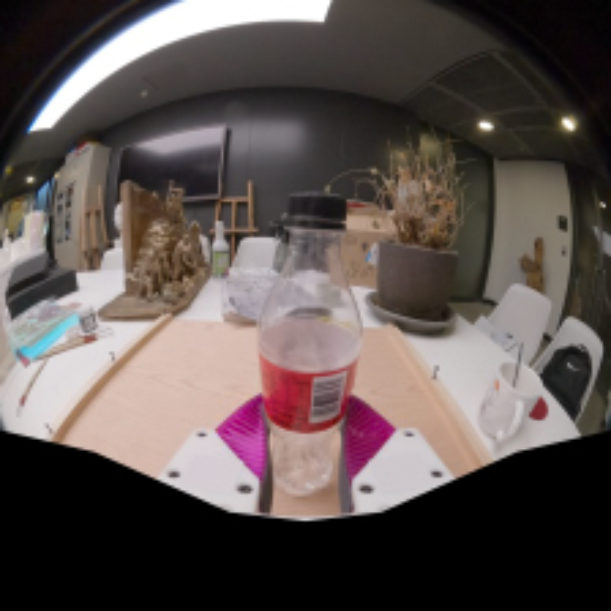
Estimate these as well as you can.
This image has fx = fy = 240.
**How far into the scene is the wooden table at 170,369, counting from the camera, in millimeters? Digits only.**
344

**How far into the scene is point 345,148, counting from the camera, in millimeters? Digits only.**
2261

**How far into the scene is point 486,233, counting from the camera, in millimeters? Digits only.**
2976

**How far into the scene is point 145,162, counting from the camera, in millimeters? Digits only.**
1894

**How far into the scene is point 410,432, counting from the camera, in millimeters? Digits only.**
94

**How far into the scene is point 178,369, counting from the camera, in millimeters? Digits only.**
347

